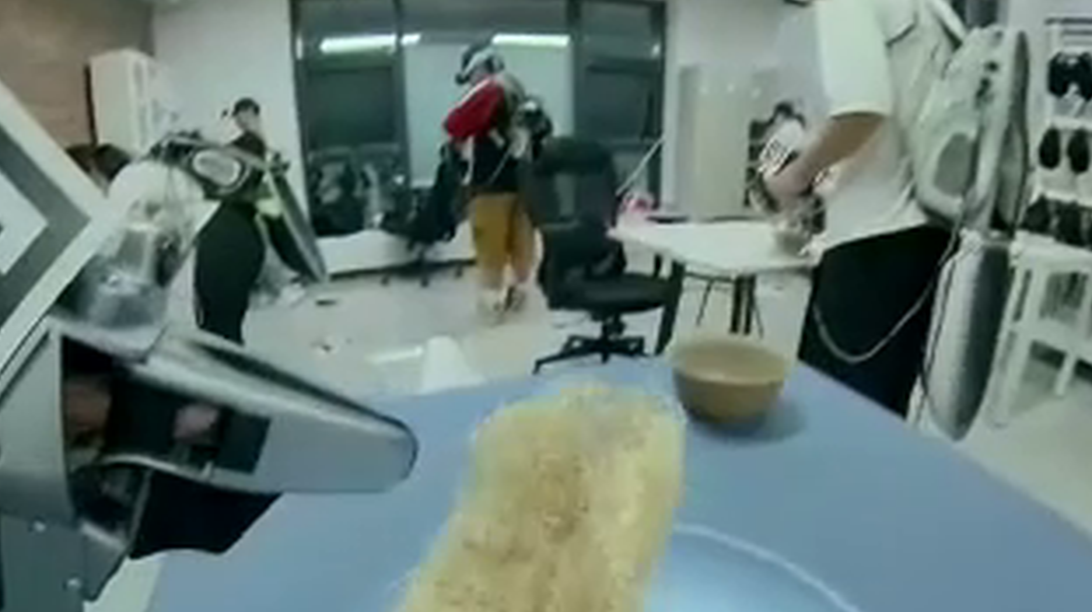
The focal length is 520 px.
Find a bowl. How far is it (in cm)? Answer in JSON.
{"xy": [712, 396], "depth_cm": 43.5}
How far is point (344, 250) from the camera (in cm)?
405.5
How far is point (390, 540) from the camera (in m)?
0.314
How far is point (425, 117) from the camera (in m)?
4.122
